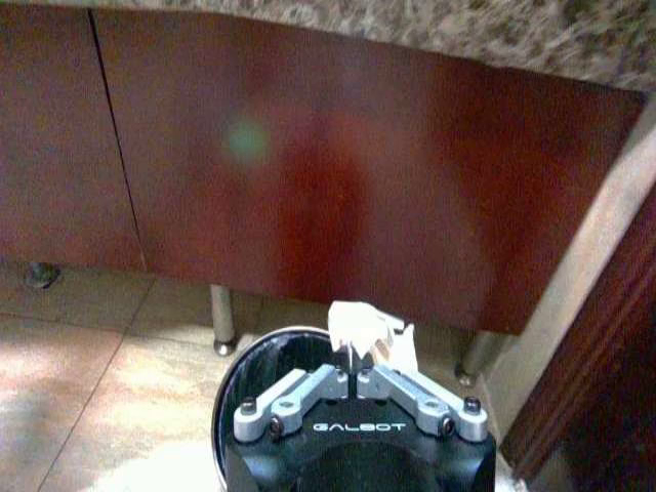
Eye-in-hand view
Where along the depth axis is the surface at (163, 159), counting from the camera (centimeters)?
50.1 cm or so.
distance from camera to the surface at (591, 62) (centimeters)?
I'd estimate 37.5 cm.
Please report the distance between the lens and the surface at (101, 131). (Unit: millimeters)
The depth is 483 mm.
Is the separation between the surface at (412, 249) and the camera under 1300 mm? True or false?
True.
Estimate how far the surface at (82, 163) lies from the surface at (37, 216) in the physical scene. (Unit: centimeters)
About 13.0 cm.
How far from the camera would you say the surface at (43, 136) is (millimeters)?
About 489 mm.
